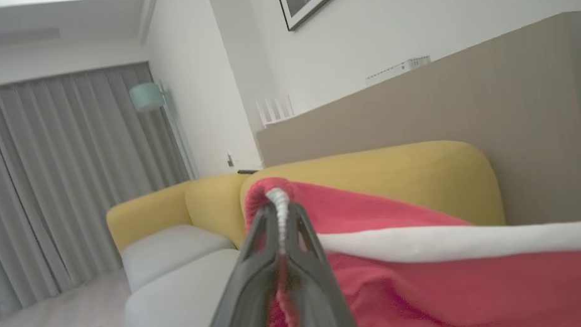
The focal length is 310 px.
Depth estimate for point column 33, row 43, please. Tell me briefly. Roughly 2.8 m.
Point column 120, row 146 — depth? Tell me briefly. Estimated at 3.2 m.
Can you tell how far point column 97, row 181 is from the camera? Tell me briefly. Point column 97, row 181 sits about 3.1 m away.
Please report the distance between the lens and point column 91, row 264. Tell me briefly. About 2.9 m.
